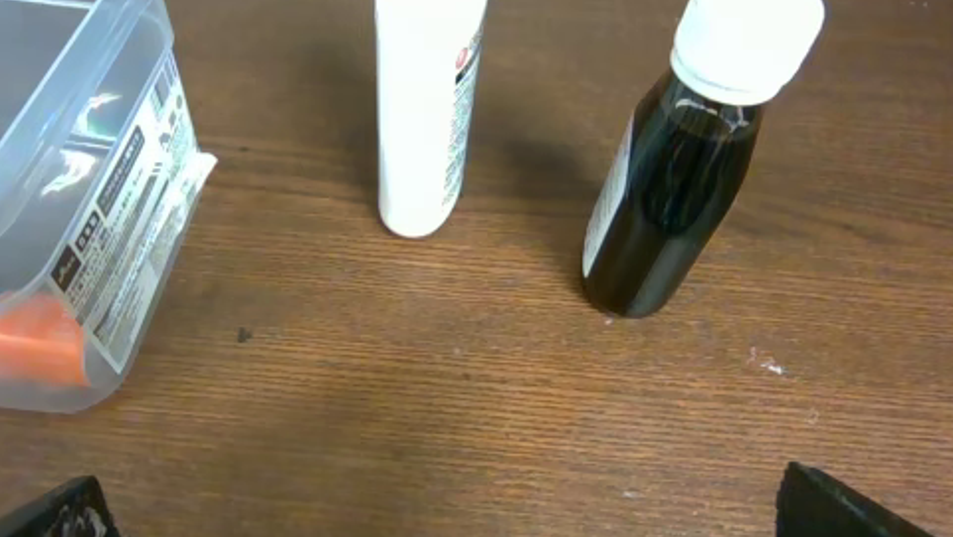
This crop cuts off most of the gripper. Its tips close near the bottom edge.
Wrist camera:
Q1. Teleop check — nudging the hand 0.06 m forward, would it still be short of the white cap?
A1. Yes.

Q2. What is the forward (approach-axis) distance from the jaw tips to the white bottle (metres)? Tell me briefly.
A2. I'd say 0.120 m.

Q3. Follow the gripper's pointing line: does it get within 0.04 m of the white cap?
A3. No.

